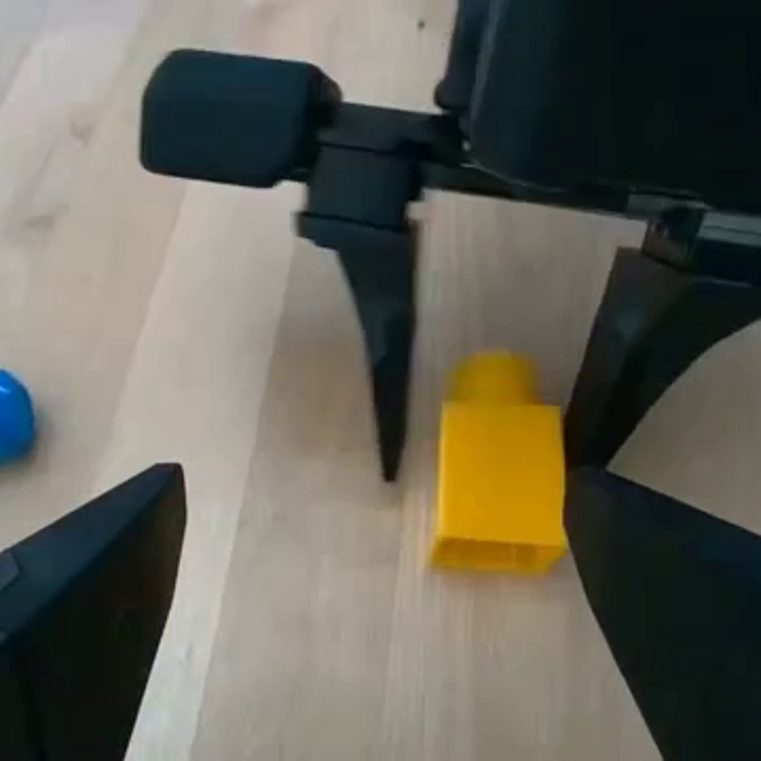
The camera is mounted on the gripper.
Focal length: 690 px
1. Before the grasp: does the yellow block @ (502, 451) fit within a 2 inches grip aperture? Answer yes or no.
yes
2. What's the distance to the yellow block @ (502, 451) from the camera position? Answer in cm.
around 17.4 centimeters
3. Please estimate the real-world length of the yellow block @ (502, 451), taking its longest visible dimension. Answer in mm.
around 59 millimeters
